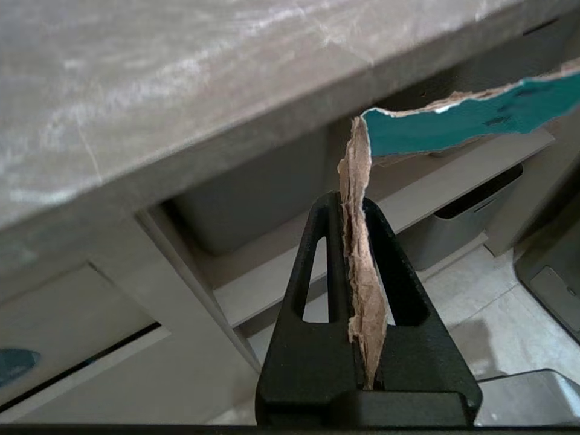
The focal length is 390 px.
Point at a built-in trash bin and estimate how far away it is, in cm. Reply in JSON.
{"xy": [233, 209], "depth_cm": 58.1}
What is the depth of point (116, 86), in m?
0.278
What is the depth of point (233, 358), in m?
0.697
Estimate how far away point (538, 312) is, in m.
1.071
